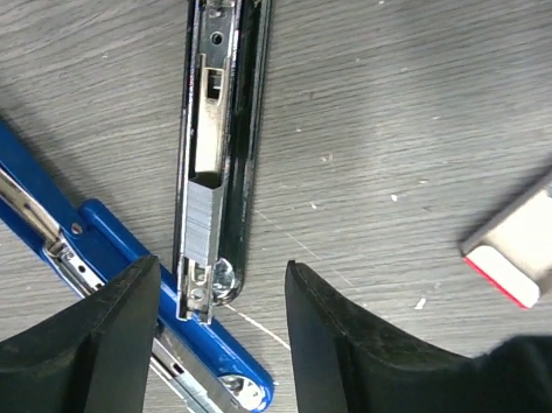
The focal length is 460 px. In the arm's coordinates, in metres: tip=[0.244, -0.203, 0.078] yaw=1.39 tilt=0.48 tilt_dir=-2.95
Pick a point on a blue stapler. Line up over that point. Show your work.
Blue stapler: pixel (222, 385)
Going straight down, the gripper lands at: (246, 198)
Offset right in the image ≈ -0.008 m
Offset up in the image ≈ -0.105 m
Image right, in the arm's axes = (cos(yaw), sin(yaw)) = (cos(1.39), sin(1.39)) = (0.180, 0.984)
Image up, in the arm's axes = (-sin(yaw), cos(yaw)) = (-0.984, 0.180)
Move = offset right · image right + offset up · image up = -0.008 · (0.180, 0.984) + (-0.105) · (-0.984, 0.180) = (0.102, -0.027) m
Target = tip + move = (0.244, -0.203) + (0.102, -0.027) = (0.346, -0.230) m
Distance to move = √(0.102² + (-0.027)²) = 0.106 m
Lined up already (within 0.02 m)? 0.106 ≥ 0.02, so no
